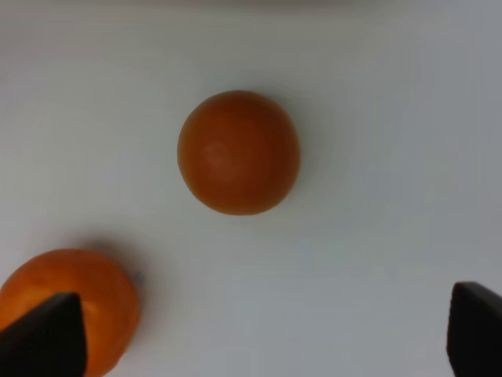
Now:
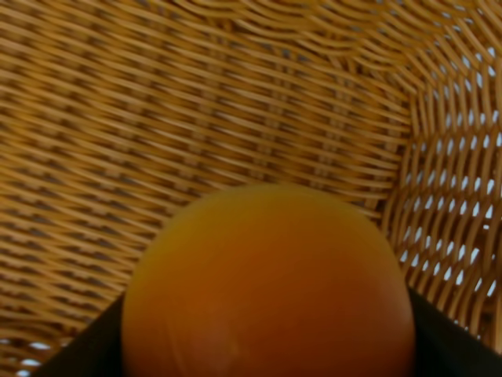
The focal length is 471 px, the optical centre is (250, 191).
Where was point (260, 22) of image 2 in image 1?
out of view
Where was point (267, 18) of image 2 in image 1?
out of view
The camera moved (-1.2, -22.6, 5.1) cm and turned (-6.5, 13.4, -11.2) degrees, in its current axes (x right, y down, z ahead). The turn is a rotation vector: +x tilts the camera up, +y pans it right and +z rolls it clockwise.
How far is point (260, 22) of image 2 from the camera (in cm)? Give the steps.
In image 1: out of view, so can't triangulate
Depth ≈ 17.1 cm
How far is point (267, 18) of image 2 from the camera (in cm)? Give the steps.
In image 1: out of view, so can't triangulate
Depth ≈ 17.1 cm
